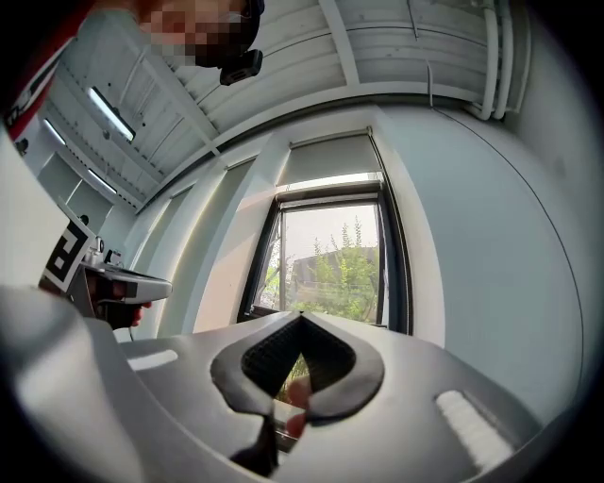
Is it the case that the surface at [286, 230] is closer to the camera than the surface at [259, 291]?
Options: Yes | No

No

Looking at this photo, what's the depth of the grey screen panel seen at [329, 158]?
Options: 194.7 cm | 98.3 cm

98.3 cm

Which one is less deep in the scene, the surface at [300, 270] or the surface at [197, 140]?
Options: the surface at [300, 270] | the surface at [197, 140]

the surface at [300, 270]

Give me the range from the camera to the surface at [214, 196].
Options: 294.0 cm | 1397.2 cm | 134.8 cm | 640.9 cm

134.8 cm

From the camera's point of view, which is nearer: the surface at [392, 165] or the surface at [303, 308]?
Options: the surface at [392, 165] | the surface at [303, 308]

the surface at [392, 165]

